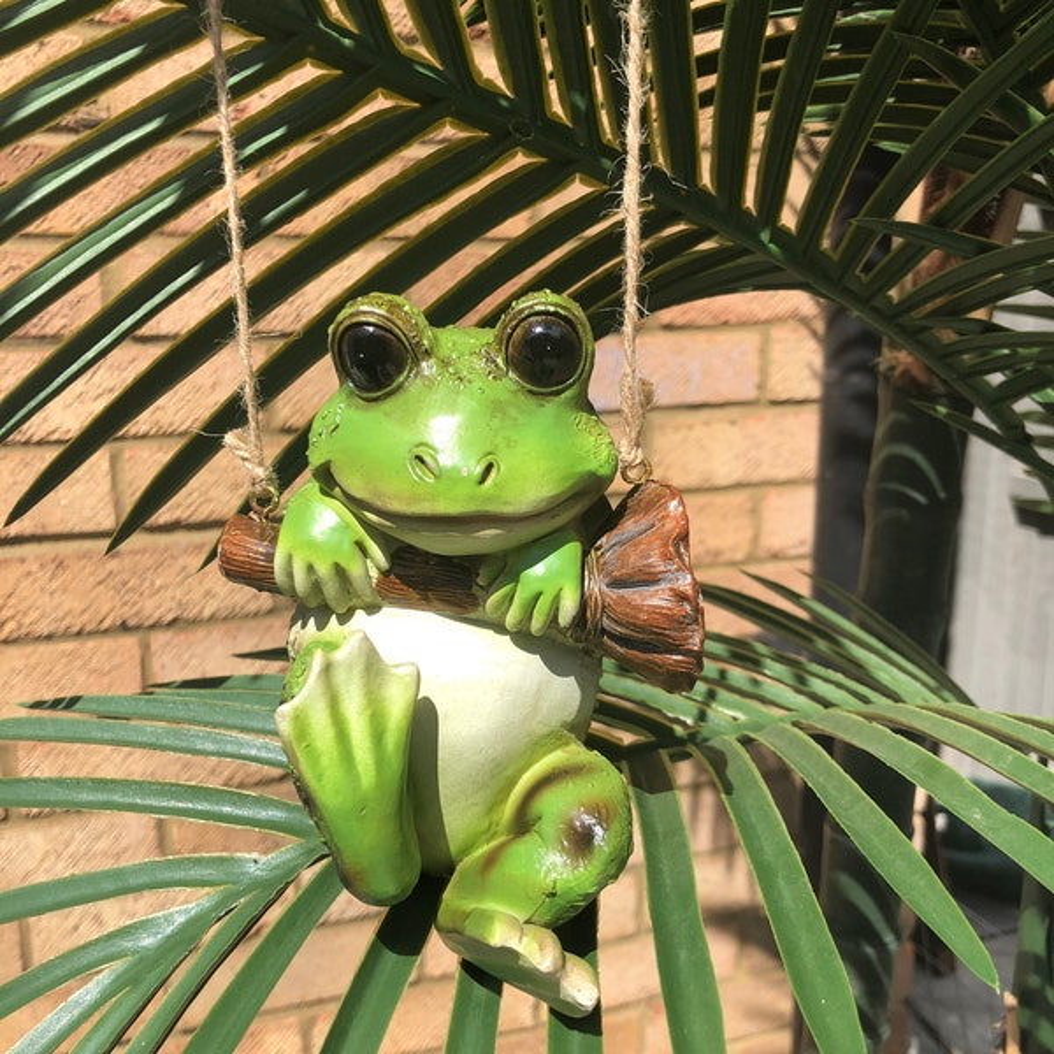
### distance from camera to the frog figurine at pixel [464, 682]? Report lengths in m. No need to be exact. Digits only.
0.33

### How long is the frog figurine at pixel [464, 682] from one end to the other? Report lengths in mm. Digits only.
143

